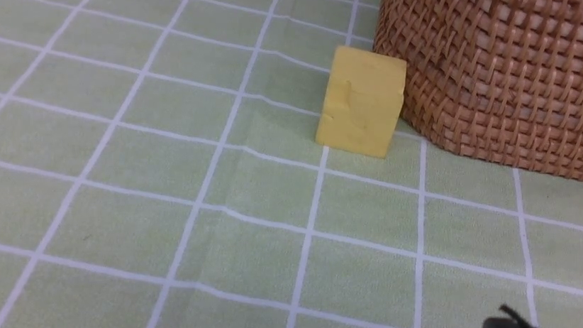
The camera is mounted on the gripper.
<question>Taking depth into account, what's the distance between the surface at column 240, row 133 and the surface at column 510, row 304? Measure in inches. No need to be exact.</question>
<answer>5 inches</answer>
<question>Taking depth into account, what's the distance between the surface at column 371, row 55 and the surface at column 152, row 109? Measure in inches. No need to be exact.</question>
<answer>4 inches</answer>
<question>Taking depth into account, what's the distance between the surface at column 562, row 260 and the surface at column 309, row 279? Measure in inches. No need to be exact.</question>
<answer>5 inches</answer>
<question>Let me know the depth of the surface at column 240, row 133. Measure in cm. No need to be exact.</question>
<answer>30 centimeters</answer>
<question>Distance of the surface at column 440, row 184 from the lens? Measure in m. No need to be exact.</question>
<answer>0.29 meters</answer>
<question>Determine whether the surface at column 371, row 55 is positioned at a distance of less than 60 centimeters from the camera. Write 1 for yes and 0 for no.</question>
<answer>1</answer>
